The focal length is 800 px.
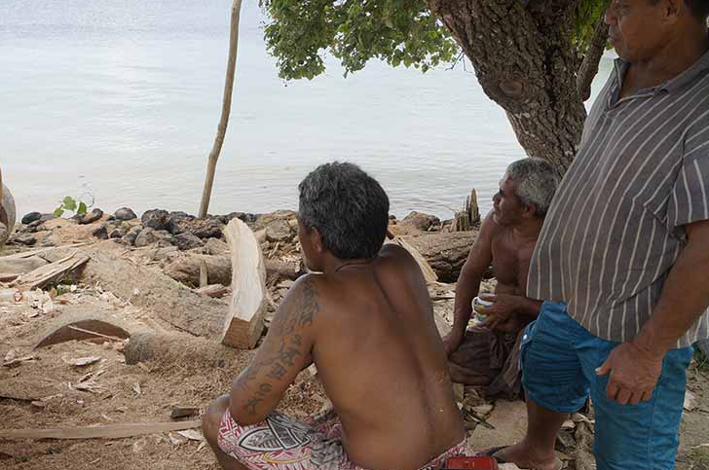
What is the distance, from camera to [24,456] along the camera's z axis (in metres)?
3.16

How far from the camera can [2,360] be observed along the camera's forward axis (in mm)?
4063

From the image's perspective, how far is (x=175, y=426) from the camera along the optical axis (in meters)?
3.40

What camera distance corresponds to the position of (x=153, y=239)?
678cm

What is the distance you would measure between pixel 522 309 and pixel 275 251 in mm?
3234

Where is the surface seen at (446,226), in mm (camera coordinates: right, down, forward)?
(861, -81, 7575)

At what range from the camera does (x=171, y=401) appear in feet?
12.1

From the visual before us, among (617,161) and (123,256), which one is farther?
(123,256)

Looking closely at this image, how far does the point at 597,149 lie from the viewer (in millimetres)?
2403

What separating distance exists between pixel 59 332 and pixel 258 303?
1.20m

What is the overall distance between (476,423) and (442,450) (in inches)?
50.5

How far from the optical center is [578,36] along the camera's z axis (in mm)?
4804

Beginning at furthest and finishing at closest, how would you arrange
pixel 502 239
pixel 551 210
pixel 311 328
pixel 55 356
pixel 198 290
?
pixel 198 290 → pixel 55 356 → pixel 502 239 → pixel 551 210 → pixel 311 328

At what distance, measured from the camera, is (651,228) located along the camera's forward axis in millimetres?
2206

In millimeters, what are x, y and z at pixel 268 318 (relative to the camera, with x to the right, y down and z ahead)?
(-475, 461, 4356)

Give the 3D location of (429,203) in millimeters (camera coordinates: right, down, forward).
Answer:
(1008, -417, 10818)

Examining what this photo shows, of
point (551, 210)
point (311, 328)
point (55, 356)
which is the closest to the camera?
point (311, 328)

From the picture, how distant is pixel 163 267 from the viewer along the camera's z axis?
228 inches

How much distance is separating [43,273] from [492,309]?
351cm

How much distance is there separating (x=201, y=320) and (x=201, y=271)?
110cm

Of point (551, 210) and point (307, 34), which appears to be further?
point (307, 34)

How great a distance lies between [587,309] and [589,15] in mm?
2475

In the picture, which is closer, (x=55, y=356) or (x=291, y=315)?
(x=291, y=315)
